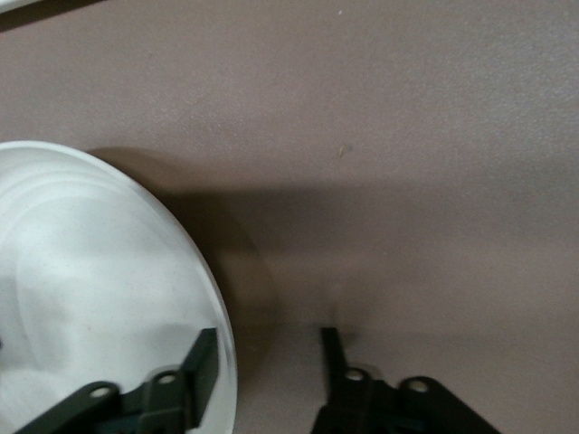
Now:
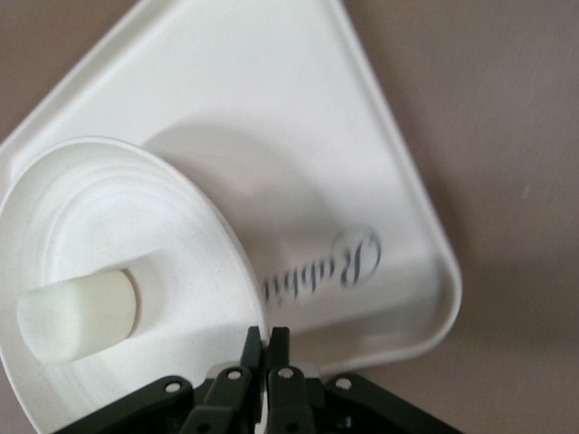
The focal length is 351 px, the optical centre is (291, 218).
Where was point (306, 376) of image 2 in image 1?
on the gripper
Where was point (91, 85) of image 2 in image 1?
out of view
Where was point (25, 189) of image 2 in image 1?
out of view
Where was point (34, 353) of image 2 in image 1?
out of view
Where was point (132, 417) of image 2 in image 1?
on the gripper
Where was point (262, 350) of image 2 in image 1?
on the gripper
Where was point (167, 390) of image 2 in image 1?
on the gripper
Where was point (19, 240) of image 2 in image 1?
out of view
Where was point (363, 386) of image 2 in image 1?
on the gripper
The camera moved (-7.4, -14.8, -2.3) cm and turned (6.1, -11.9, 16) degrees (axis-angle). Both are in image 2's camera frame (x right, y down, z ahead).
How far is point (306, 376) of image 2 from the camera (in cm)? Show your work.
Match in image 1: it moves with the camera, so can't triangulate
Depth ≈ 12.3 cm
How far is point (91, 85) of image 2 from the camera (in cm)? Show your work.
Match in image 1: out of view, so can't triangulate
Depth ≈ 23.4 cm
